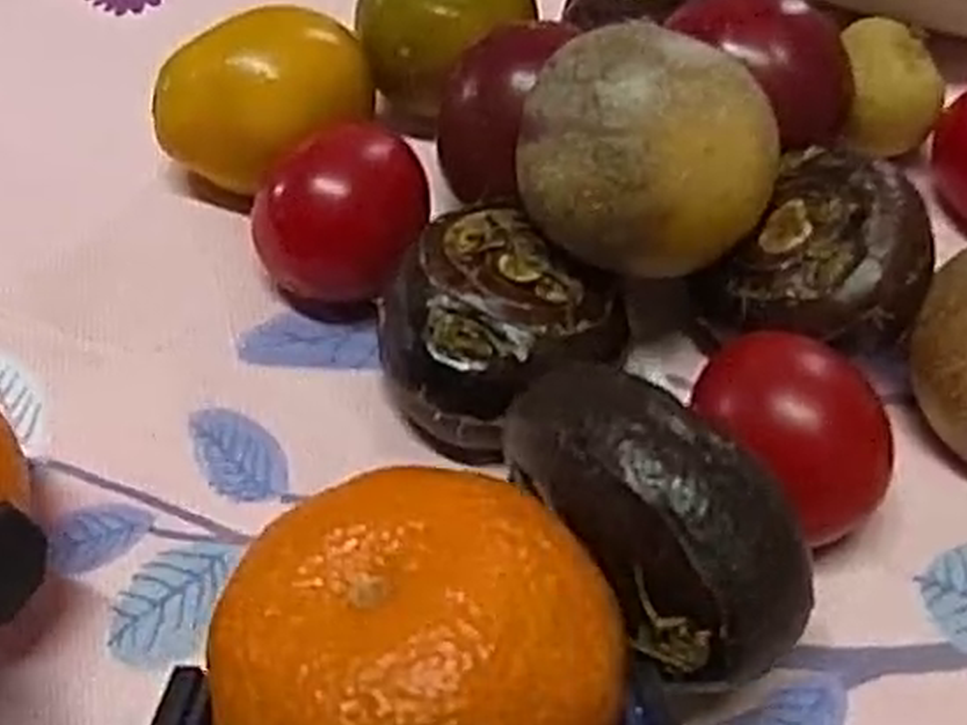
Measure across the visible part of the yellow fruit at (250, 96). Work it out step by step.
Real size ~ 4.2 cm
Endpoints: (166, 154), (351, 28)
Size in the image = sqrt((351 - 166)**2 + (154 - 28)**2) = 224 px
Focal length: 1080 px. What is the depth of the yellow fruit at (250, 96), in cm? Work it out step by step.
Distance = focal length * real size / size in the image = 1080 * 4.2 / 224 = 20.2 cm
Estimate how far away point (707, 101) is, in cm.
14.8
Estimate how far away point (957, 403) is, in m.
0.15
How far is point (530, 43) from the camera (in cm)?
18.3
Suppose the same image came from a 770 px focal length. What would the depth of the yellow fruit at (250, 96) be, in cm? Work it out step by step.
Distance = focal length * real size / size in the image = 770 * 4.2 / 224 = 14.4 cm
